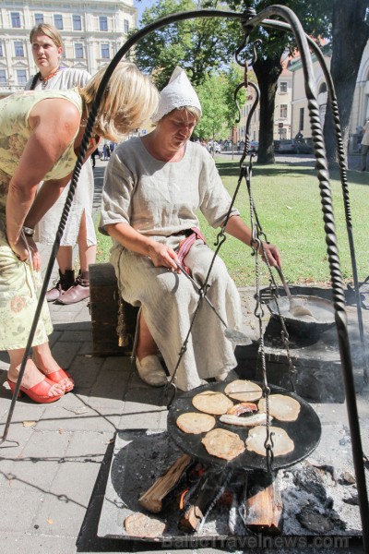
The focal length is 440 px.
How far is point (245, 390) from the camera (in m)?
1.96
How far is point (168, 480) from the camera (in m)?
1.67
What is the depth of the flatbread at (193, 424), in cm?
173.1
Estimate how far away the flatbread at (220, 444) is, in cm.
160.6
